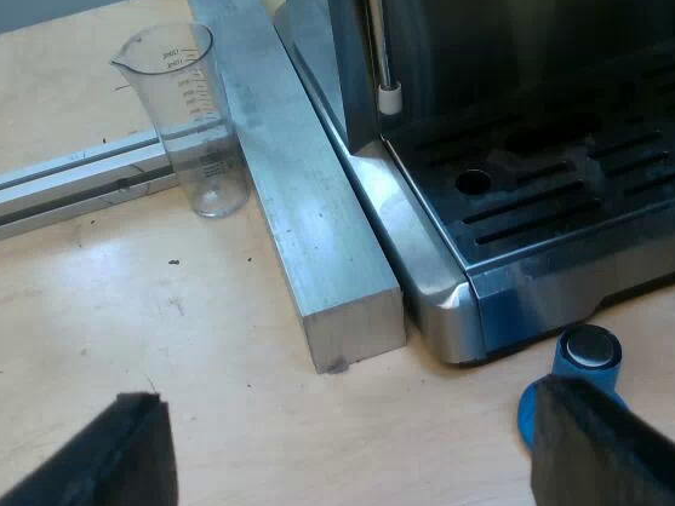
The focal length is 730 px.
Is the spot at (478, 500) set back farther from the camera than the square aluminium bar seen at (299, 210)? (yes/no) no
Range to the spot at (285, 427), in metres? 0.371 metres from the camera.
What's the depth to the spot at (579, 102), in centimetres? It's 42.4 centimetres away.
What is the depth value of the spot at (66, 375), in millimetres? Roughly 412 millimetres from the viewpoint.
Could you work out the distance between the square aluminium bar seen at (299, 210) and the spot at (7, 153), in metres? roughly 0.278 metres
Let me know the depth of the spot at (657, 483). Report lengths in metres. Around 0.077 metres.
